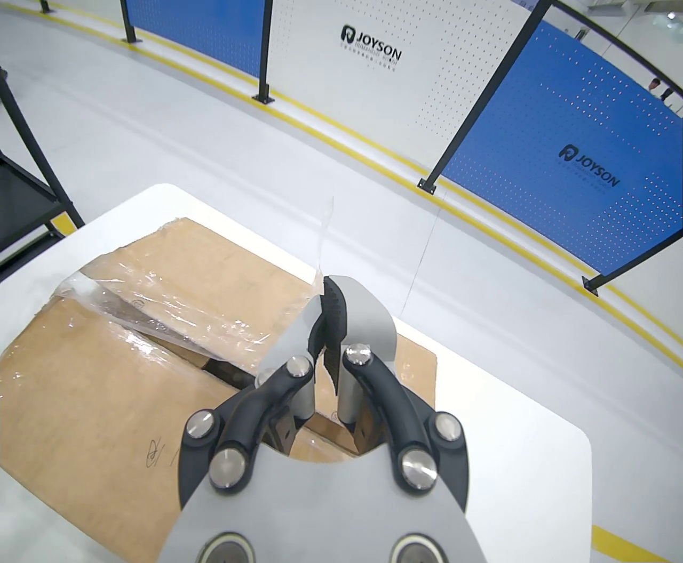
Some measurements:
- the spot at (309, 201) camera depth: 146 centimeters
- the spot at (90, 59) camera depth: 163 centimeters
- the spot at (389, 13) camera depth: 135 centimeters
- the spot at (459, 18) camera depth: 127 centimeters
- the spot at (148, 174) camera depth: 122 centimeters
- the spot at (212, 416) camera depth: 7 centimeters
